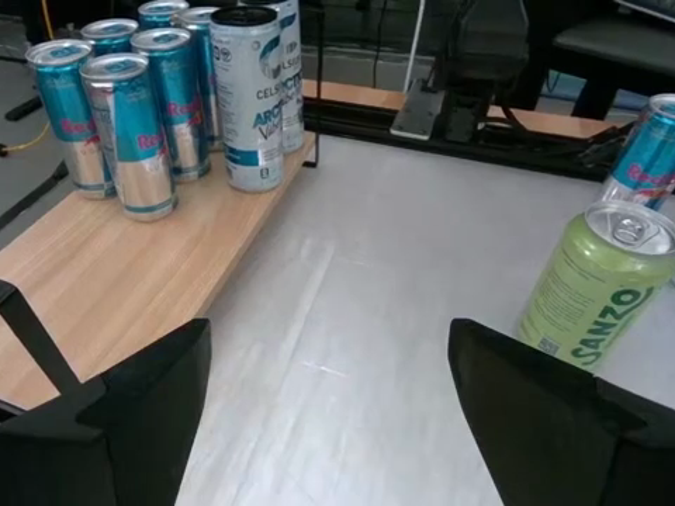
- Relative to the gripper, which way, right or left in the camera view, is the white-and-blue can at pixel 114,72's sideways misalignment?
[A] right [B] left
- [B]
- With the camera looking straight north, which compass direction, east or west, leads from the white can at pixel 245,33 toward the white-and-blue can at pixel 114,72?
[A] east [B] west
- [B]
